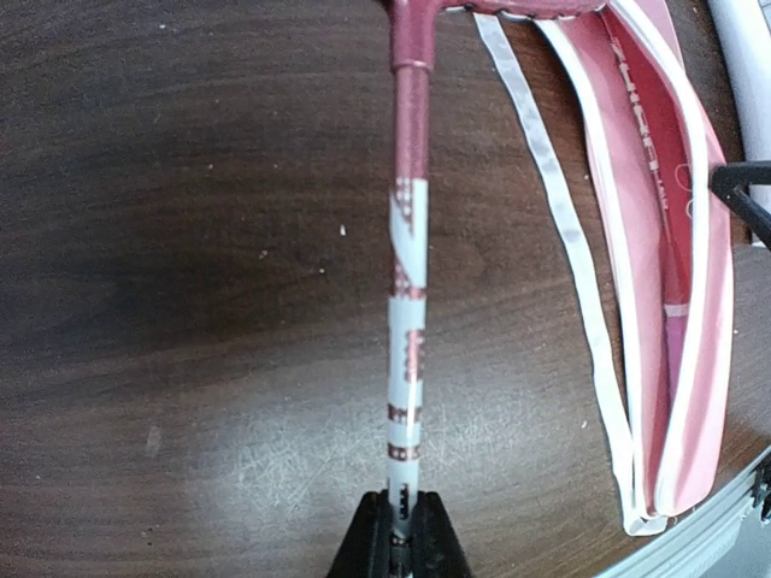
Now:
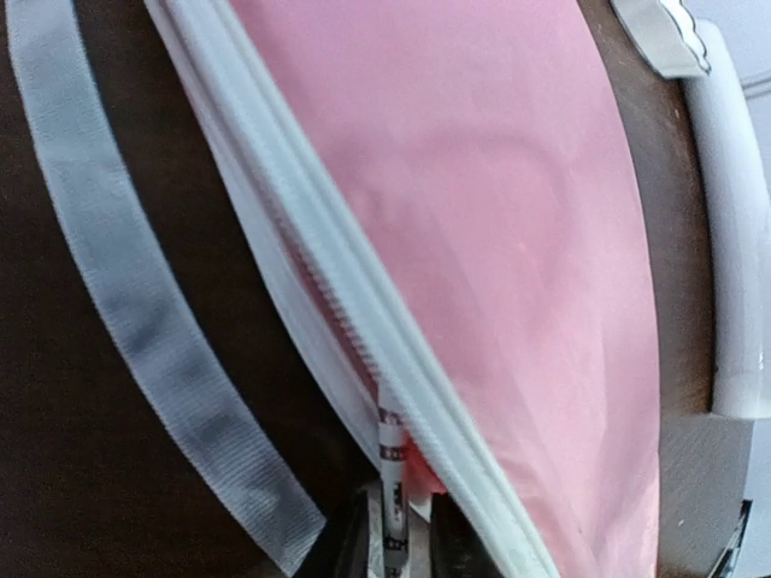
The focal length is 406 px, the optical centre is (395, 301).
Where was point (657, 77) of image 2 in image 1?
out of view
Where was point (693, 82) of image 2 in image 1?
out of view
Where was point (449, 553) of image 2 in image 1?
on the gripper
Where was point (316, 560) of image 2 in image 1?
on the gripper
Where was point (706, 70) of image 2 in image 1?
out of view
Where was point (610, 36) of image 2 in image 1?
out of view
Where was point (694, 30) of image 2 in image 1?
out of view
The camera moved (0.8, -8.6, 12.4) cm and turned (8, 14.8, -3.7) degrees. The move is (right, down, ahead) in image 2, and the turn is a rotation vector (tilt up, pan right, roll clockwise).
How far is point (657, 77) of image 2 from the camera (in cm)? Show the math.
Match in image 1: out of view, so can't triangulate
Estimated depth ~ 26.6 cm
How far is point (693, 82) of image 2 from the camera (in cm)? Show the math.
Match in image 1: out of view, so can't triangulate
Estimated depth ~ 28.0 cm
